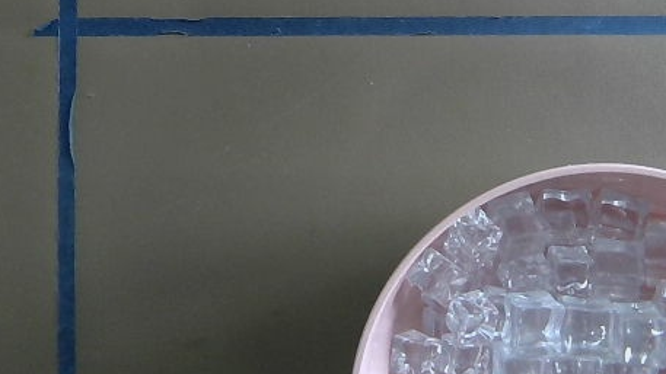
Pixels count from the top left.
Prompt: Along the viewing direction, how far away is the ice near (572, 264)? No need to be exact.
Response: Close to 31 centimetres.

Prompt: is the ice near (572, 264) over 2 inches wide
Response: no

